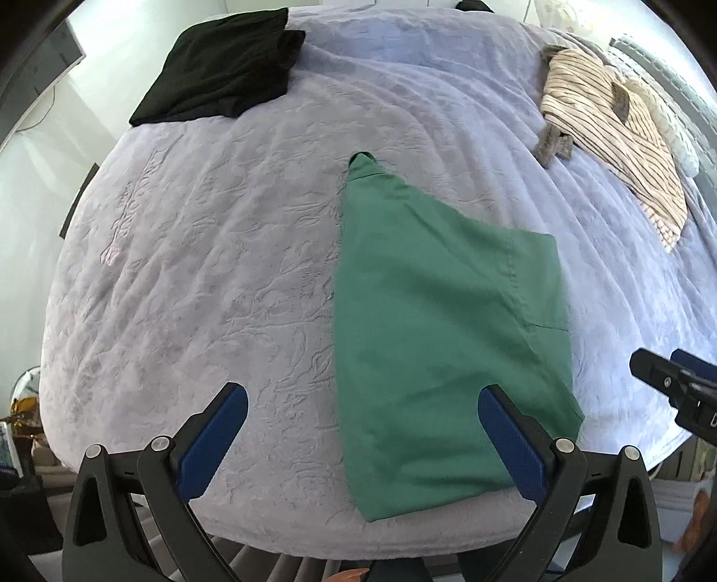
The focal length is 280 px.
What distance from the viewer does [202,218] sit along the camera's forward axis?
35.5cm

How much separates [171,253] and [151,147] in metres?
0.327

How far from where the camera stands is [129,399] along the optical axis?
0.272 metres

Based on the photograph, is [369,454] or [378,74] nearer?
[369,454]

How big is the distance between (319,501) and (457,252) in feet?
1.005

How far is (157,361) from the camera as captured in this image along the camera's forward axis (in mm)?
293

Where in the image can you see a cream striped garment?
(614, 130)

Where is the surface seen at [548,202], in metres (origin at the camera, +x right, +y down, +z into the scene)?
(0.327, -0.177, 0.370)

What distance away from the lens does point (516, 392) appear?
0.232 m

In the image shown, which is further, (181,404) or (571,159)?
(571,159)

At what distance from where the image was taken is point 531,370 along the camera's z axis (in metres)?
0.240

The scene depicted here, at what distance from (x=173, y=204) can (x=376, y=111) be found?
399mm

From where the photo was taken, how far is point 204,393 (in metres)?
0.284

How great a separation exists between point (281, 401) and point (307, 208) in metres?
0.245

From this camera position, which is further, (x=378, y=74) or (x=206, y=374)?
(x=378, y=74)

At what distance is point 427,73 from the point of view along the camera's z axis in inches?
19.27

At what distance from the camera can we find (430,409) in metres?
0.229

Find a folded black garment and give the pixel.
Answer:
(224, 67)

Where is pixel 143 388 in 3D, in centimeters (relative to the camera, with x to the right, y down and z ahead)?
(-29.4, 11.5, 28.0)
